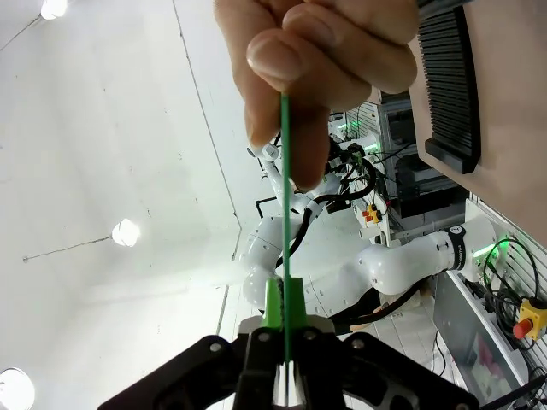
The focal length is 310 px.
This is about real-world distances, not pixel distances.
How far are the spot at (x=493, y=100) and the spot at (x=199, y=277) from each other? ~15.6ft
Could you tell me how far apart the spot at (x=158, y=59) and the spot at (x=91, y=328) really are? ~14.8ft
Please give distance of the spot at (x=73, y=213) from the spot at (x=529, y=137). ~20.5ft
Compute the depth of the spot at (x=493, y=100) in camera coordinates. ~1.4ft
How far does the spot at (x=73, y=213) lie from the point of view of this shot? ~16.3ft
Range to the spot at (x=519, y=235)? ~2.0ft
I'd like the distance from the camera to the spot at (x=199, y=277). ~15.5ft
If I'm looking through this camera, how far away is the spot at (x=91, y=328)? ~13.1ft
